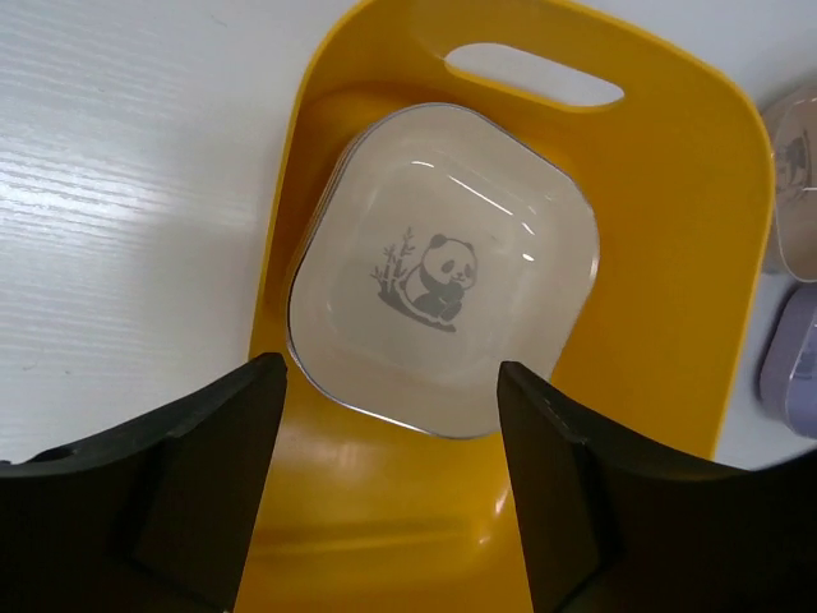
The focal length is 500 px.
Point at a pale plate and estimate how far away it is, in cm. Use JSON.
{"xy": [449, 264], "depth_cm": 26.0}
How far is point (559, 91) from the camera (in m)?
0.261
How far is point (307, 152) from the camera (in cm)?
24.0
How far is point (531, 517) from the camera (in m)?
0.107
